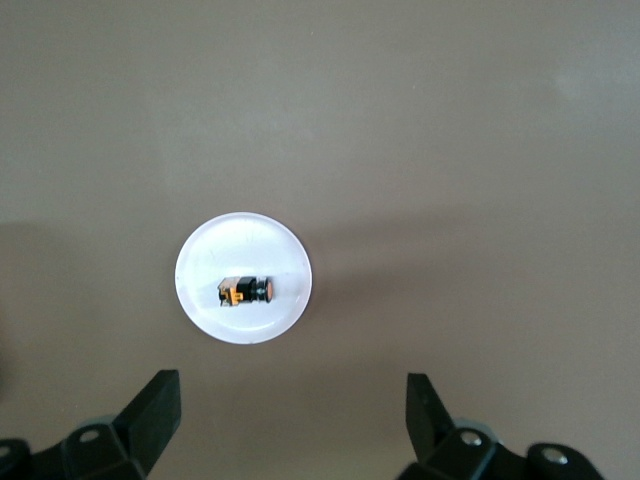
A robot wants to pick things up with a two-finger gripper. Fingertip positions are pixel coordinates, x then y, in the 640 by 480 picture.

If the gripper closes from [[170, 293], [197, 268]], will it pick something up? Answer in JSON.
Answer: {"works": false, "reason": "slips"}

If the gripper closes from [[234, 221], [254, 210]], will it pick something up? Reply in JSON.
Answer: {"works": false, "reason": "too_narrow"}

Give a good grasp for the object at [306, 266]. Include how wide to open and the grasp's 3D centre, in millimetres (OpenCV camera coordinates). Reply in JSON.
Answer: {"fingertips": [[288, 300], [309, 311]], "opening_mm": 35, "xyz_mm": [-33, 91, 551]}

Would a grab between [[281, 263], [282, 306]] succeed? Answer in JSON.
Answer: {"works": false, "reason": "misses"}

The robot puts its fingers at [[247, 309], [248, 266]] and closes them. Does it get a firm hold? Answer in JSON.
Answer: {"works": true}

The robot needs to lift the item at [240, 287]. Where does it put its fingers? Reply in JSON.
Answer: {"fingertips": [[244, 270], [249, 306]]}

